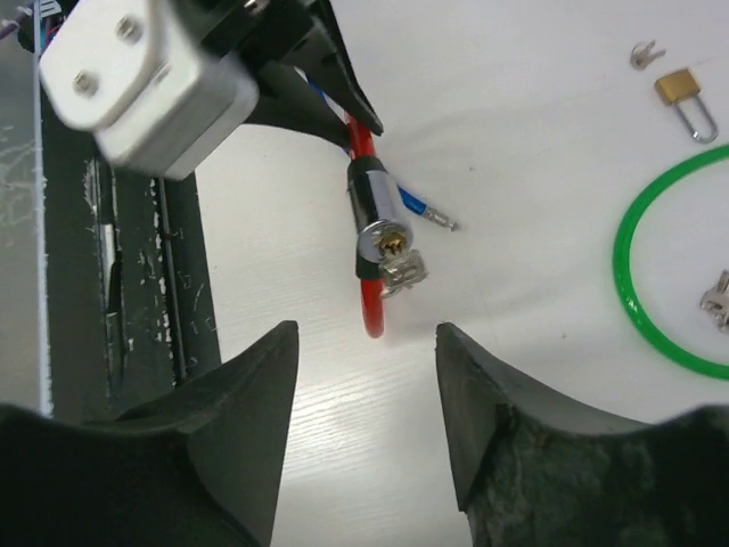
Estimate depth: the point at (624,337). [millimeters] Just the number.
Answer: 366
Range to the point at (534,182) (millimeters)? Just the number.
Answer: 409
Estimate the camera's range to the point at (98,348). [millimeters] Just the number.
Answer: 412
